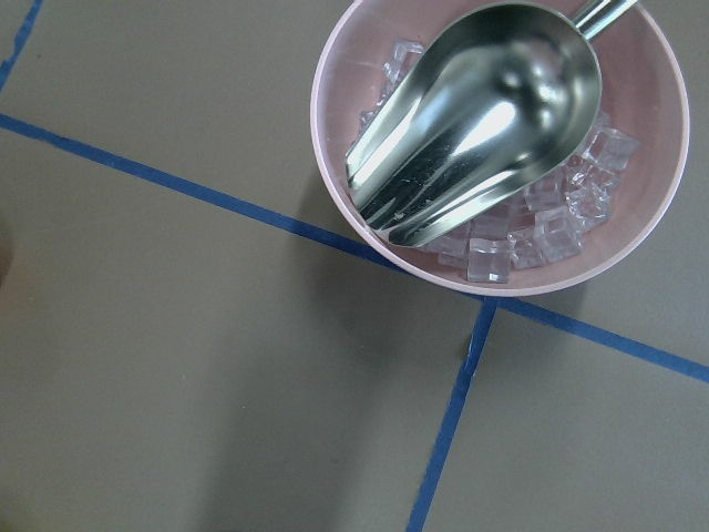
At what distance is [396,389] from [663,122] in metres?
0.23

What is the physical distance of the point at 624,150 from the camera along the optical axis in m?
0.31

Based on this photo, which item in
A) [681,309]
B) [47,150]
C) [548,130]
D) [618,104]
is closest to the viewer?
[548,130]

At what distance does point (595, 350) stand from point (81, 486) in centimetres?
35.5

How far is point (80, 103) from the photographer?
0.38m

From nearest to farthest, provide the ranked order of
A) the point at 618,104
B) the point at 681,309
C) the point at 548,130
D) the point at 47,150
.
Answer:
the point at 548,130, the point at 618,104, the point at 681,309, the point at 47,150

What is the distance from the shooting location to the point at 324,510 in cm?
33.3

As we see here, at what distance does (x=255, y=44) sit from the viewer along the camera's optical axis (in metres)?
0.39

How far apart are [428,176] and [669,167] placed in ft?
0.42

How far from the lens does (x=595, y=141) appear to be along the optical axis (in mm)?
310

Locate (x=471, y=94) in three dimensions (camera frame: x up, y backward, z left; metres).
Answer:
(0.095, -0.288, -0.065)

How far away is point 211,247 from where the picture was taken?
0.36 m

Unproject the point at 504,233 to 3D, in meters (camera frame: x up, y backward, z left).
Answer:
(0.019, -0.308, -0.090)

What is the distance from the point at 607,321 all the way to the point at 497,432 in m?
0.10

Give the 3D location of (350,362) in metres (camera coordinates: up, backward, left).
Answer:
(-0.067, -0.347, 0.004)

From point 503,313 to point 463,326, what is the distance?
29mm

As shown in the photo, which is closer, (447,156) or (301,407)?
(447,156)

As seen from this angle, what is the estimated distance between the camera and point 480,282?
0.999ft

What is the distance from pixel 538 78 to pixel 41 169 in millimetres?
347

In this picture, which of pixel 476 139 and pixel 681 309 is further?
pixel 681 309

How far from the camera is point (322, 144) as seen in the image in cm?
28.3

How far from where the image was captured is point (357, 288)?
1.164 ft
